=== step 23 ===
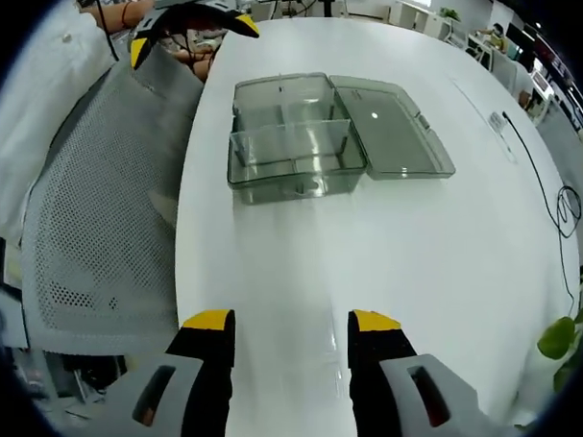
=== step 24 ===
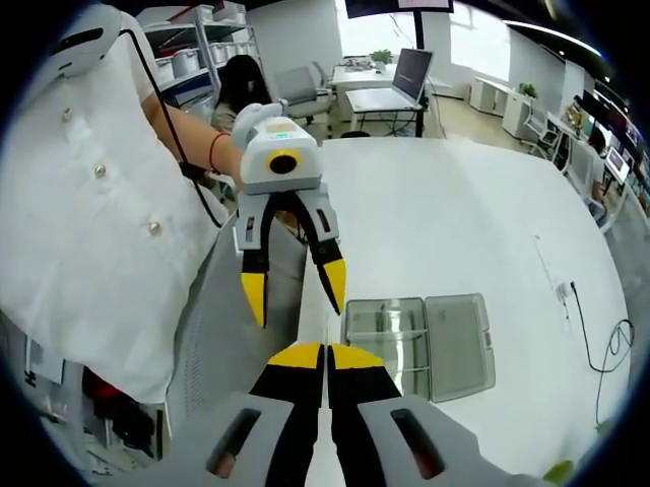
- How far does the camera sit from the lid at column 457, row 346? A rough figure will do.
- Roughly 257 millimetres.
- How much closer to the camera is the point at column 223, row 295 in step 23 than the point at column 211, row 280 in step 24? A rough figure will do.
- 99 millimetres.
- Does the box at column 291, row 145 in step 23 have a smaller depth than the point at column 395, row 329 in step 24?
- Yep.
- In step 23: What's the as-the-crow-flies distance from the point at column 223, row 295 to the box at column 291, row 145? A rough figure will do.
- Roughly 161 millimetres.
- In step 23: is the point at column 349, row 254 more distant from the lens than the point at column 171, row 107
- Nope.
